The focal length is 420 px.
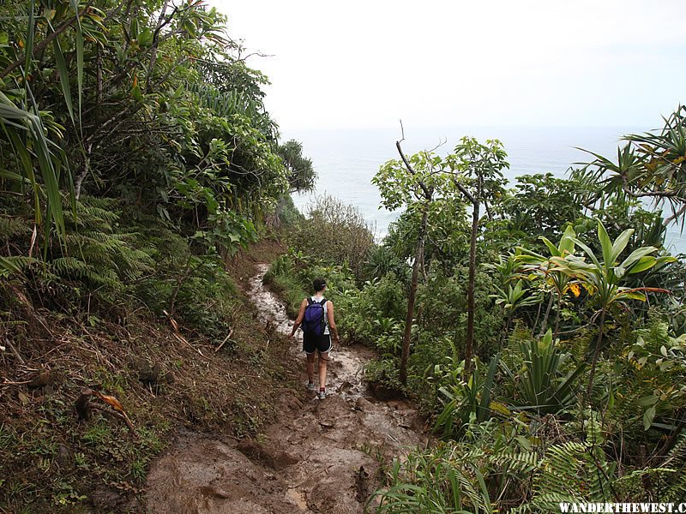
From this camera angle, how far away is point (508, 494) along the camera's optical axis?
262 cm

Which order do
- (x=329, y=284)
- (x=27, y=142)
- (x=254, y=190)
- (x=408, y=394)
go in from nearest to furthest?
(x=27, y=142), (x=408, y=394), (x=254, y=190), (x=329, y=284)

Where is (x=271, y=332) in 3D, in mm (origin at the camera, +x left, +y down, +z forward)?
(1113, 1175, 6527)

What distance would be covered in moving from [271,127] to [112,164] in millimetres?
4204

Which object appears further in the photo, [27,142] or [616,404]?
[616,404]

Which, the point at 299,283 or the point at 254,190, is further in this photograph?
the point at 299,283

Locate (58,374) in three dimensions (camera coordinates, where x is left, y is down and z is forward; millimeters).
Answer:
(1899, 787, 2770)

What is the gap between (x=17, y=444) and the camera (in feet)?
7.35

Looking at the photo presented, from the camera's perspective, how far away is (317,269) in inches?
414

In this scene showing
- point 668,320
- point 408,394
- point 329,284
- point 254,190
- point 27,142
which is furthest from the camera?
point 329,284

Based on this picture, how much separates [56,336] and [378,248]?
9.20 metres

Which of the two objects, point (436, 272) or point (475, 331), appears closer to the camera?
point (475, 331)

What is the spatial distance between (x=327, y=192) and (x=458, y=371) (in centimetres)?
1177

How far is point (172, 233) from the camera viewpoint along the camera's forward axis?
5.25m

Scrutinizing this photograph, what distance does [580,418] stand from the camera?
9.21 ft

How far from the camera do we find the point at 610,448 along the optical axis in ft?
9.08

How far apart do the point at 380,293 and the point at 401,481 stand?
499 centimetres

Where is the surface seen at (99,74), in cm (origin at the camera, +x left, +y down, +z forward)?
(227, -171, 388)

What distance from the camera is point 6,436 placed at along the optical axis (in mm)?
2245

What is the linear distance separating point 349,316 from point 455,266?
217 centimetres

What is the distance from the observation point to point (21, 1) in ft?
10.3

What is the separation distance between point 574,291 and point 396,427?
248 cm

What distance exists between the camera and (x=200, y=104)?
5.93 m
